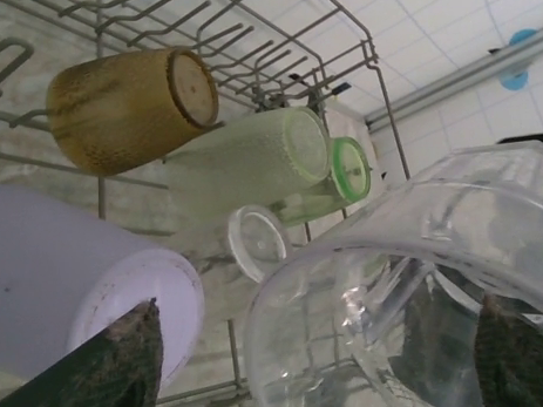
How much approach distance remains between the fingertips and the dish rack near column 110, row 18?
15.1 inches
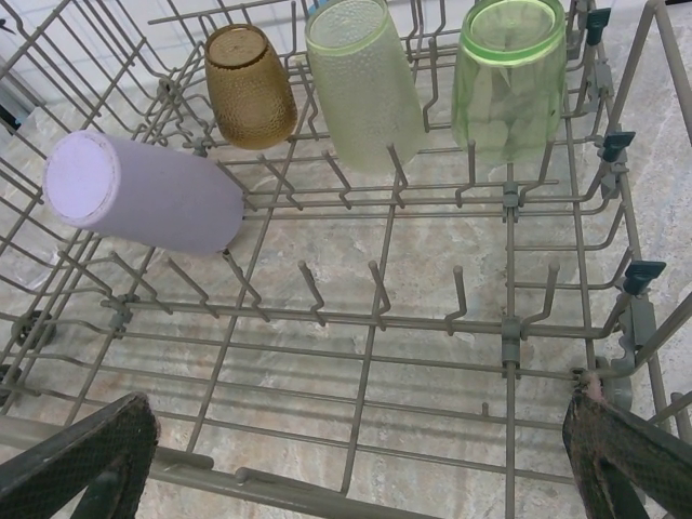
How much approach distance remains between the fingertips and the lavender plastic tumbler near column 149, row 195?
7.6 inches
